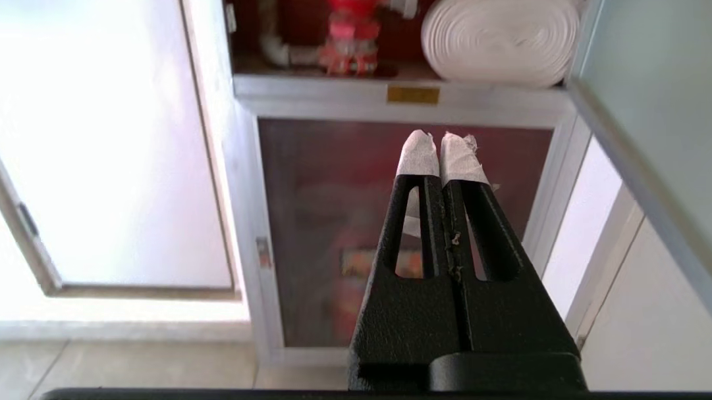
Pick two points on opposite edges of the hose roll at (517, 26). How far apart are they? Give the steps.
Physical span: about 26.4 cm
Endpoints: (424, 19), (577, 31)
Span in pixels = sqrt((577 - 424)^2 + (31 - 19)^2) = 153 px
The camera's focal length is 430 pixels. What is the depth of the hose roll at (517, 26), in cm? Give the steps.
Depth = focal length * physical span / span in pixels = 430 * 26.4 / 153 = 74.2 cm
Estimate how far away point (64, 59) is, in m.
0.924
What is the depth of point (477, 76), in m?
0.782
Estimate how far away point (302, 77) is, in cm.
74.4
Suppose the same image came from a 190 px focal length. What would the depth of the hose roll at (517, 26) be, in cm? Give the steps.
Depth = focal length * physical span / span in pixels = 190 * 26.4 / 153 = 32.8 cm
